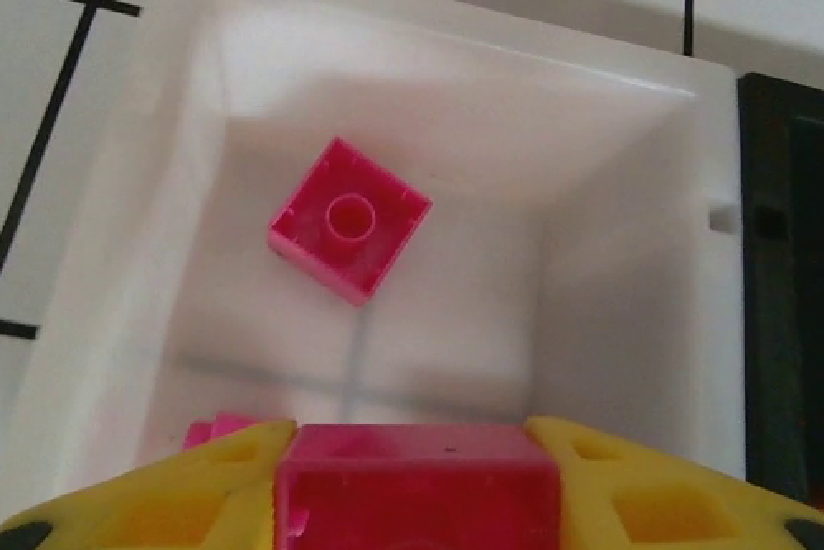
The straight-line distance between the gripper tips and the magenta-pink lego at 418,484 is 0.9 inches.
